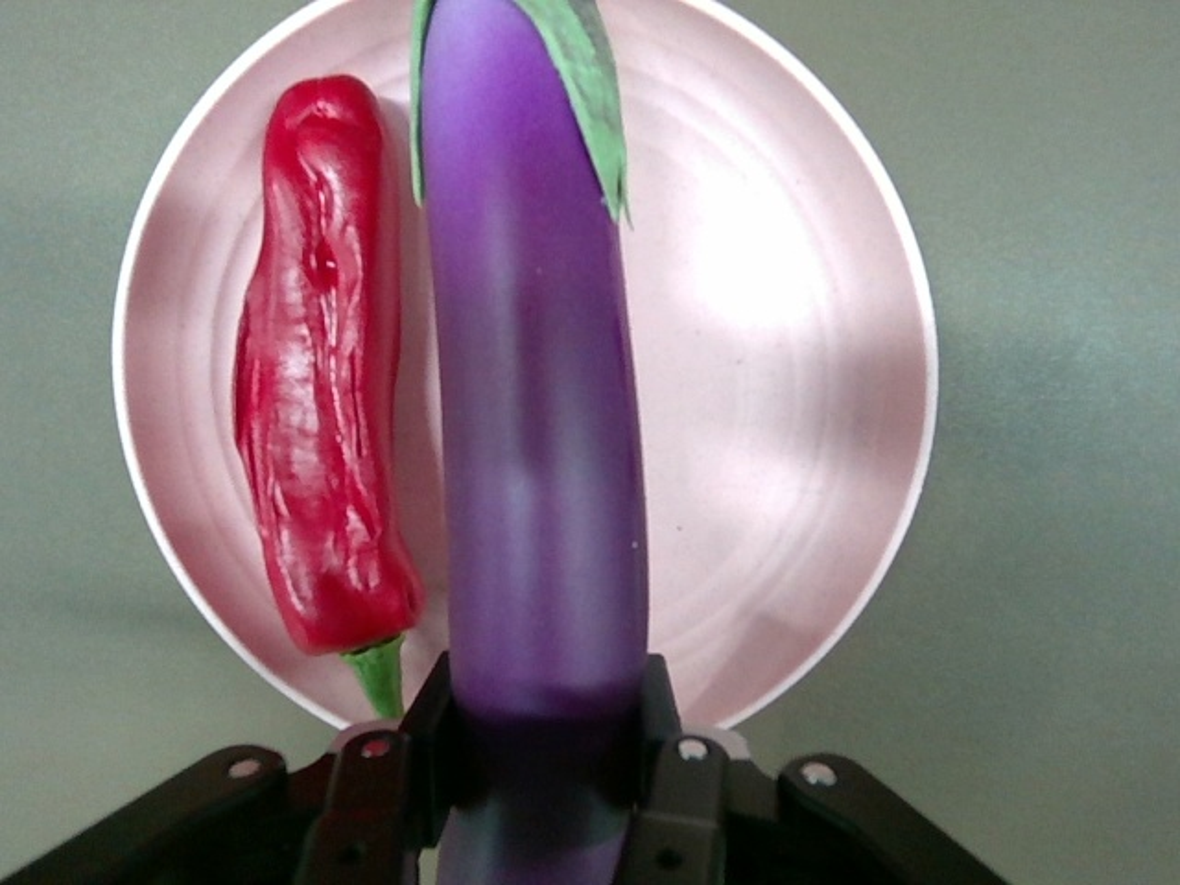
Prompt: how big is the red chili pepper lengthwise
Answer in cm.
Response: approx. 13.1 centimetres

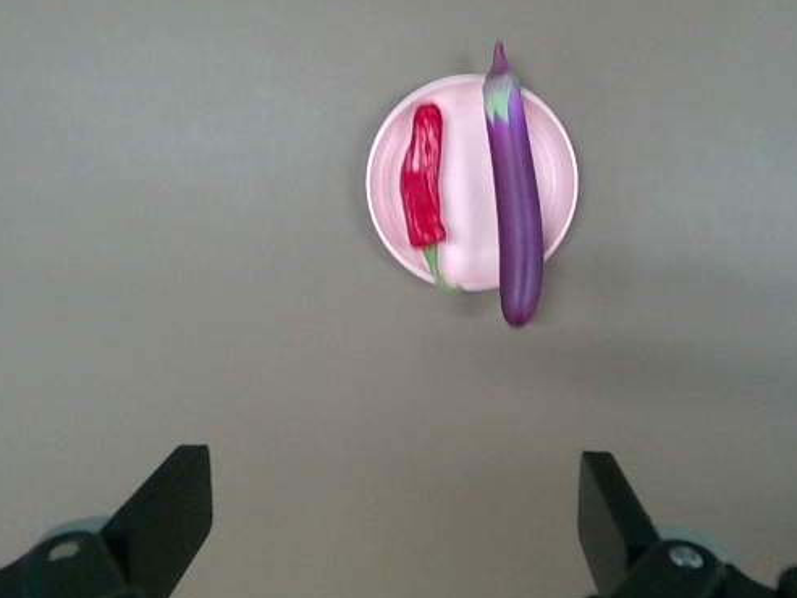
Prompt: how big is the purple eggplant lengthwise
Answer in cm.
Response: approx. 24.5 centimetres

